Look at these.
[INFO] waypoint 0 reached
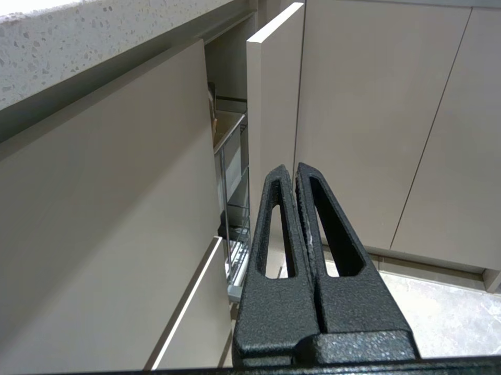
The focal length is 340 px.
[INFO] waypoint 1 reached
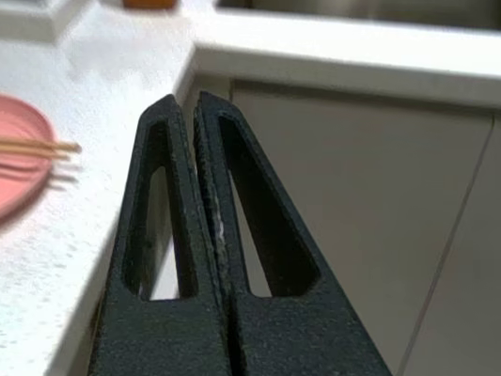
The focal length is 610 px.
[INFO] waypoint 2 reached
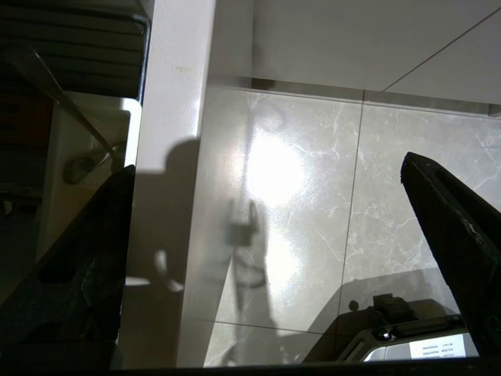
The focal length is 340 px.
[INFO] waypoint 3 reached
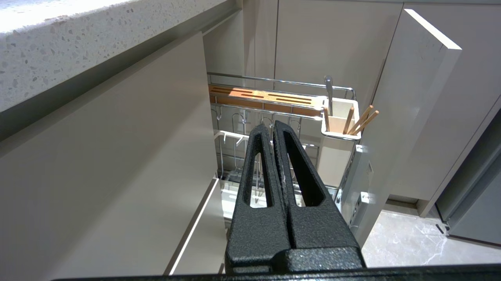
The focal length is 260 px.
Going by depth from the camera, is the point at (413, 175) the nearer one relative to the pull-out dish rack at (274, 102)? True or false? false
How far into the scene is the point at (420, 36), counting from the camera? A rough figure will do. approx. 0.46 meters
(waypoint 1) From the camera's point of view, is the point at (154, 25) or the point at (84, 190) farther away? the point at (154, 25)
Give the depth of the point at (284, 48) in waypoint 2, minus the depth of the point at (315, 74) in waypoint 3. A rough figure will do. -0.21 meters
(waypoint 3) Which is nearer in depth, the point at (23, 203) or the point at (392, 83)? the point at (23, 203)
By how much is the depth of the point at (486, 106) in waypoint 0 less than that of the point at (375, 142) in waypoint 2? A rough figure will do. 0.18 meters
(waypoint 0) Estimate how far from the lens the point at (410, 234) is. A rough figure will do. approx. 0.96 meters
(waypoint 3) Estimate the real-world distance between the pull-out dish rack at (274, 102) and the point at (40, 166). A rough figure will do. approx. 0.50 meters
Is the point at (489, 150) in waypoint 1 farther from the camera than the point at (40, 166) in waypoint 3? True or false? true
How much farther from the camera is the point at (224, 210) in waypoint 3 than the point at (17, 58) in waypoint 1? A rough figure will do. 0.15 meters
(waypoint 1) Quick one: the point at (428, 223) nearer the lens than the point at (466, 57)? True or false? false
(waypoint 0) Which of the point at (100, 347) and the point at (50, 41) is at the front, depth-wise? the point at (50, 41)
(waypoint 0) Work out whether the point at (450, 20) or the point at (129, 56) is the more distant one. the point at (450, 20)
